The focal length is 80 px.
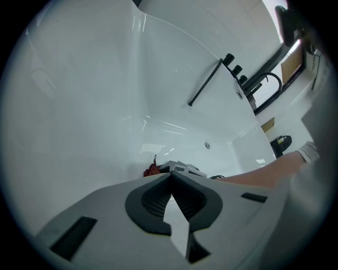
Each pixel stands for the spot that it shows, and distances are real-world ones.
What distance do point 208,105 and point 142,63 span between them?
40.9cm

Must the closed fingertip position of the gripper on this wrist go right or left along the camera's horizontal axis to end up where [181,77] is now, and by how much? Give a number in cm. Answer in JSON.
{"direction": "right", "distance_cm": 4.5}

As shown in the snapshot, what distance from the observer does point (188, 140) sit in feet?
1.695

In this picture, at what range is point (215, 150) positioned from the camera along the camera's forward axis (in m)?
0.609

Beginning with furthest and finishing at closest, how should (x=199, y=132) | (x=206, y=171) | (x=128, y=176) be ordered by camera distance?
(x=199, y=132) → (x=206, y=171) → (x=128, y=176)

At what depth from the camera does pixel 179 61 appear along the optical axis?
0.850 feet

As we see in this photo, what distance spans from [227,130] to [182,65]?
67.5 centimetres

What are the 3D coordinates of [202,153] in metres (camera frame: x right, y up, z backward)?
(0.227, -0.131, -0.531)

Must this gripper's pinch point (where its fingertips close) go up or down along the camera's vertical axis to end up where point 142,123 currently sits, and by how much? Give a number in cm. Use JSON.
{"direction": "up", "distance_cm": 11.4}

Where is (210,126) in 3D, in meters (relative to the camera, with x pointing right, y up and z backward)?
(0.310, 0.061, -0.583)

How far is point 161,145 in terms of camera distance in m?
0.424

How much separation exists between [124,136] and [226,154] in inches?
32.10

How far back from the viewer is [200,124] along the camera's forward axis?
0.557 m

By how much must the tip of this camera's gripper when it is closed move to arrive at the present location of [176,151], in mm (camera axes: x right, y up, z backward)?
(26, -43, -336)

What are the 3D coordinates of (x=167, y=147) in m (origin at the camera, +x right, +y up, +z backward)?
(-0.014, -0.070, -0.434)

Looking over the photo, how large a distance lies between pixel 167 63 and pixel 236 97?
0.477 metres

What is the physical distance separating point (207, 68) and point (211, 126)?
15.94 inches

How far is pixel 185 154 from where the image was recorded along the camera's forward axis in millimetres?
464

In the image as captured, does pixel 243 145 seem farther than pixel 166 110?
Yes

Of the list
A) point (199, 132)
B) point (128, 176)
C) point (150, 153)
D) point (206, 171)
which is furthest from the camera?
point (199, 132)

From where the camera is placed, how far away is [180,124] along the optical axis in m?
0.522

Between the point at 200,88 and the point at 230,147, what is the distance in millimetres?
739

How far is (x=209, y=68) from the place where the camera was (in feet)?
0.937

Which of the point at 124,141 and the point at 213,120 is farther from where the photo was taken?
the point at 213,120

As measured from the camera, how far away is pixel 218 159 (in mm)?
585

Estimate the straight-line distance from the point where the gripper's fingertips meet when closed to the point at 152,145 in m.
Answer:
0.303

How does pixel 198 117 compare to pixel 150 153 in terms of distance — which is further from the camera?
pixel 198 117
